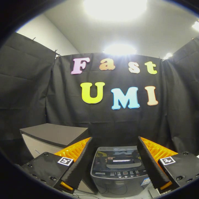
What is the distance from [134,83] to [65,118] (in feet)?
3.41

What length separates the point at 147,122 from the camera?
98.0 centimetres

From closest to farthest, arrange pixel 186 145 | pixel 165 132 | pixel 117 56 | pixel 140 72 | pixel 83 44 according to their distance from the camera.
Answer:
pixel 186 145
pixel 165 132
pixel 140 72
pixel 117 56
pixel 83 44

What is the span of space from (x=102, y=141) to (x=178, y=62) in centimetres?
161.7

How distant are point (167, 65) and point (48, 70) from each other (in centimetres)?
178.0

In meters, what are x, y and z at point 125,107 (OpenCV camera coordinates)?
(0.313, 0.114, 1.065)

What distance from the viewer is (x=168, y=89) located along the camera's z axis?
3.158 ft

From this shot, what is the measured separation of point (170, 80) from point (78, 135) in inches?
51.86

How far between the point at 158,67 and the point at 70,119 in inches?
61.27

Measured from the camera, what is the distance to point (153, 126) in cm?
95.5

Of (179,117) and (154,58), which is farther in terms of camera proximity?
(154,58)

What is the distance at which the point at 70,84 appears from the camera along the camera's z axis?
117.5 centimetres

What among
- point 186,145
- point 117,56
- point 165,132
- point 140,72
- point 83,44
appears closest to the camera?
point 186,145

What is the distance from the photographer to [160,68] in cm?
111.4

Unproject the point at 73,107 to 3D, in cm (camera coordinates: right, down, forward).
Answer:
(-33.8, 11.9, 112.5)

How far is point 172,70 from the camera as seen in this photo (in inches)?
35.62

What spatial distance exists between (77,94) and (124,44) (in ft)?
7.38

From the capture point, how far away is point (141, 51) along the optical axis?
2.29 m

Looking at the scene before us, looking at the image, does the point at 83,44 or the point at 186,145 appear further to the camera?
the point at 83,44

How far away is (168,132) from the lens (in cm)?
86.2

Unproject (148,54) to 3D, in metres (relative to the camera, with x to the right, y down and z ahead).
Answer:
(1.529, -1.781, 2.312)

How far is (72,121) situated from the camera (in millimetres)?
1101

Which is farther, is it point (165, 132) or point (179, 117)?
point (165, 132)
